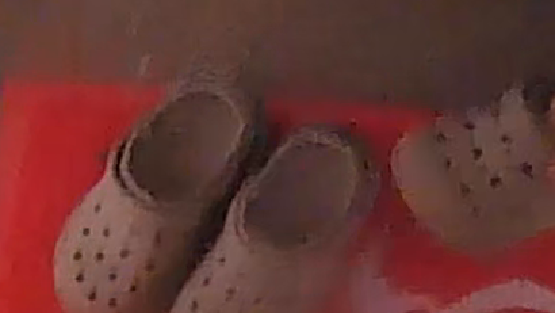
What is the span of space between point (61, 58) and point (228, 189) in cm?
18.1

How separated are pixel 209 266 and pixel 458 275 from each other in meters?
0.165

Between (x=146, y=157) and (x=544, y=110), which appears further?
(x=146, y=157)

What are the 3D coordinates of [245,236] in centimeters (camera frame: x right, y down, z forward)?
(-1.9, 5.0, 59.7)

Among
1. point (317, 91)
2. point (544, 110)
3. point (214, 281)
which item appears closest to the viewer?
point (544, 110)

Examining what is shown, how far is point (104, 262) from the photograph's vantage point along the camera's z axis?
62.0 centimetres

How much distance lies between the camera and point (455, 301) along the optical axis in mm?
622

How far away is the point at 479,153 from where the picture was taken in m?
0.539

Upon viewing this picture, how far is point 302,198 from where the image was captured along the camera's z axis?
60.8 centimetres

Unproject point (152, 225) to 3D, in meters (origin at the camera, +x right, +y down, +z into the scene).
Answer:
(-0.078, 0.043, 0.608)

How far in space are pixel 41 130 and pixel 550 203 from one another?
371 millimetres

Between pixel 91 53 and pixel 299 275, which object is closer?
pixel 299 275

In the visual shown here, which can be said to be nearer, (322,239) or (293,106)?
(322,239)

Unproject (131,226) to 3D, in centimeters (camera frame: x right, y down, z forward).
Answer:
(-9.1, 4.4, 61.2)

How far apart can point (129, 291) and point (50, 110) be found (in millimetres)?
163

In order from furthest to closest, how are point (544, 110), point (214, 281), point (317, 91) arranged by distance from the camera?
1. point (317, 91)
2. point (214, 281)
3. point (544, 110)

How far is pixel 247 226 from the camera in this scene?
1.960 feet

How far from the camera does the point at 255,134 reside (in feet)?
2.083

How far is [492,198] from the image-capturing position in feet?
1.777

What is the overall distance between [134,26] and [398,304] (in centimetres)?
28.7

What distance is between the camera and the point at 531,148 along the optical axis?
0.526 metres

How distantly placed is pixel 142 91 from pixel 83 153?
0.061 metres

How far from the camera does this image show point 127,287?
618 mm
